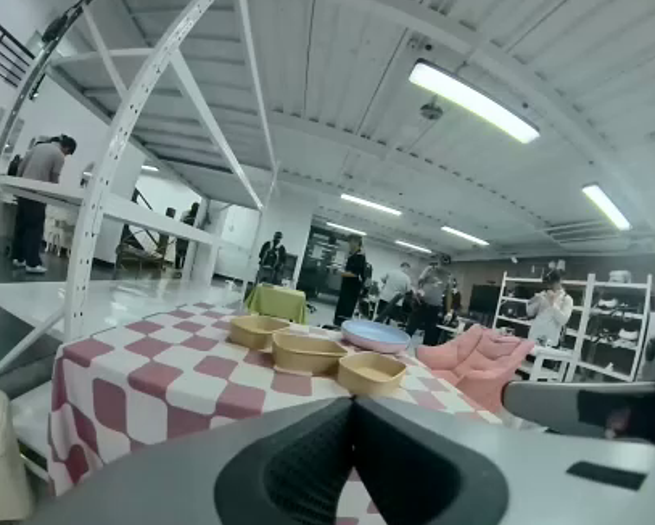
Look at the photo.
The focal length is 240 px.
Input: How far back from the lens is the spot at pixel (x=406, y=231)?
Output: About 16.6 ft.
Input: If you measured straight from the spot at pixel (x=227, y=263) to the spot at pixel (x=457, y=110) with a ruler, what would you get?
Output: About 15.9 ft.
Input: Measured from the camera, is the spot at pixel (x=322, y=348) farther than the spot at pixel (x=444, y=102)?
Output: No.
Input: The spot at pixel (x=227, y=263) vs the spot at pixel (x=457, y=110), which is nearer the lens?
Output: The spot at pixel (x=457, y=110).
